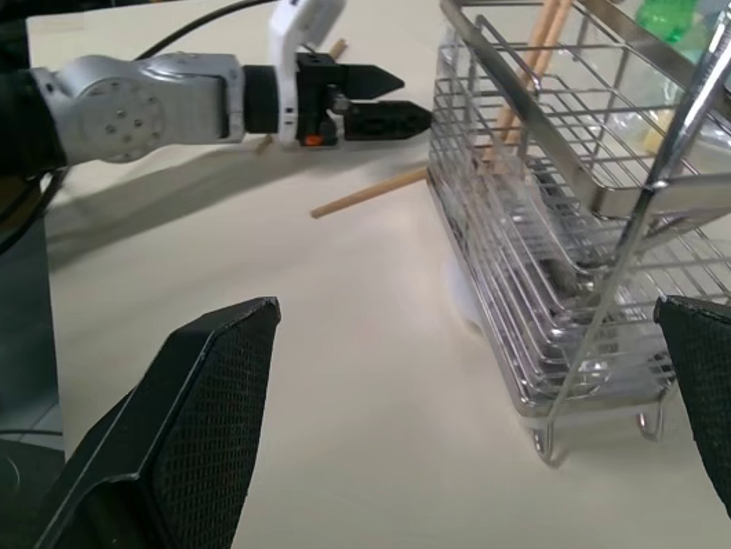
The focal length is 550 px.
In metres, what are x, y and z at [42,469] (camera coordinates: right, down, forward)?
(-0.246, 0.149, 0.416)

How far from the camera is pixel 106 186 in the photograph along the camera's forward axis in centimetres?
40.5

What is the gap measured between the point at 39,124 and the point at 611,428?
1.157ft

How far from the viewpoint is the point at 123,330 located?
0.309 metres

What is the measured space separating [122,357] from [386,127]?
257mm

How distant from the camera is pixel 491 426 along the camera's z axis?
0.263 meters

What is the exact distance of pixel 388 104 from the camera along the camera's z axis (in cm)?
42.4

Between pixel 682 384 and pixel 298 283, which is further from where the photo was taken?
pixel 298 283

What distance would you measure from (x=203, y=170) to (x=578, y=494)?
1.108ft

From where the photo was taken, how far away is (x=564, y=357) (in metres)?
0.222

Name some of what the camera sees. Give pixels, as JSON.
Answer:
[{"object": "upright metal handle", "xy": [704, 91]}]

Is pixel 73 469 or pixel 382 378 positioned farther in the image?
pixel 382 378

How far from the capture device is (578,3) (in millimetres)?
318

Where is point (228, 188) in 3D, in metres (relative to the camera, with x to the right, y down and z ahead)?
(-0.100, -0.063, 0.405)

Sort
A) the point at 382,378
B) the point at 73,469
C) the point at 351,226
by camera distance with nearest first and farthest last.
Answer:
the point at 73,469
the point at 382,378
the point at 351,226

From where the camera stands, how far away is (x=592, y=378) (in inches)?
9.26

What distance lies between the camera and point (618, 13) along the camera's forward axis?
10.70 inches
